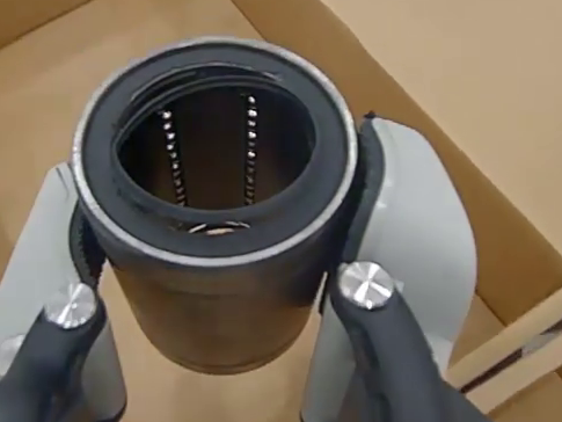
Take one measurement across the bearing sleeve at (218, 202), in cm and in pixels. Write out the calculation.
Physical size ≈ 5.3 cm
Edges: (110, 259), (361, 128)
Size in the image = √((361 - 110)² + (259 - 128)²) = 283 px
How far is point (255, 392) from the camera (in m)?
0.241
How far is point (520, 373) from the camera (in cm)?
16.9
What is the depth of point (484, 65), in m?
0.249
